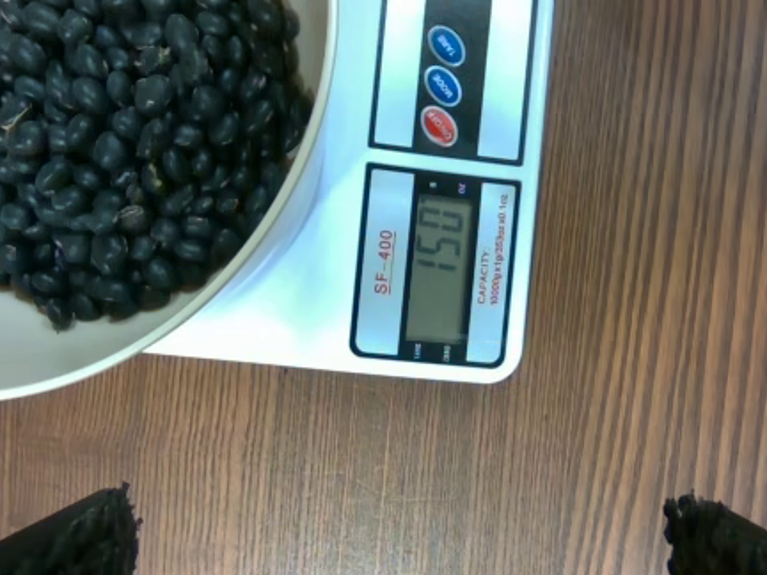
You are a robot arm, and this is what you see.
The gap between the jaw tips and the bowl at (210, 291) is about 6.4 centimeters.
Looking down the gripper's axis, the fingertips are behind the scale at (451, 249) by 12.4 centimeters.
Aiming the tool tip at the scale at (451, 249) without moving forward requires 1.2 centimeters to the right and 0.5 centimeters up.
